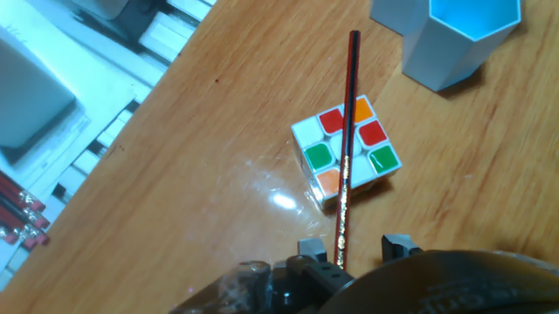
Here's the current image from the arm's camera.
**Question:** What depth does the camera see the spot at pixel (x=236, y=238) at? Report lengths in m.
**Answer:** 0.300 metres

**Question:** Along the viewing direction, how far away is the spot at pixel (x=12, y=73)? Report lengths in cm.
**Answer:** 27.3 centimetres

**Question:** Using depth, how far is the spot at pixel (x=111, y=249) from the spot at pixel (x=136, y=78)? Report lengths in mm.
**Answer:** 143 millimetres

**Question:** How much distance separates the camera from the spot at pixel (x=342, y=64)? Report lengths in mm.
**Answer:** 330 millimetres

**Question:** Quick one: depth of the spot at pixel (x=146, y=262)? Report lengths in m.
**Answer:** 0.299 metres

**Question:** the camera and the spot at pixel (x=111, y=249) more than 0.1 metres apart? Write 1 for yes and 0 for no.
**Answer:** 1

